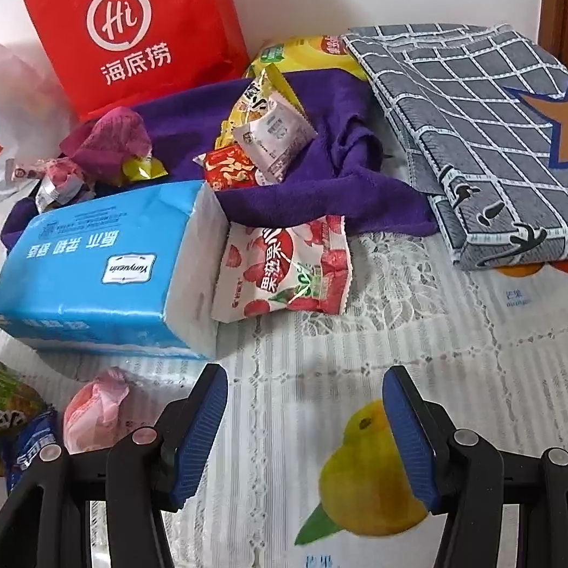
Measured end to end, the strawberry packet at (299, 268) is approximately 7.0 centimetres.
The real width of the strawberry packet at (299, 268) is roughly 4.3 centimetres.
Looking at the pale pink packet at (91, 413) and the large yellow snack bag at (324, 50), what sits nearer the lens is the pale pink packet.
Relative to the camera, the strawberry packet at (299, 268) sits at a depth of 16.6 centimetres.
